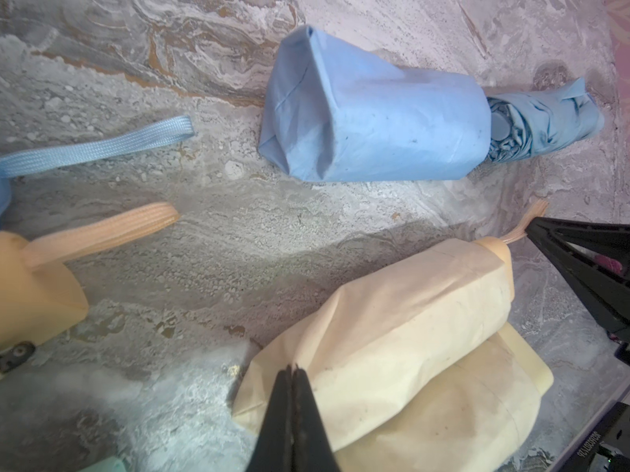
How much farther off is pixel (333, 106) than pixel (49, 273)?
3.1 centimetres
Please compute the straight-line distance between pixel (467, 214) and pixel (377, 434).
17.9 centimetres
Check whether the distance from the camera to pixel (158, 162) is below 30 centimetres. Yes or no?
yes
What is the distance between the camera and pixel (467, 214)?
24.0 centimetres
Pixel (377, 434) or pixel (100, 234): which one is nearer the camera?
pixel (100, 234)
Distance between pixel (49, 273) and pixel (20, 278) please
1.2 centimetres
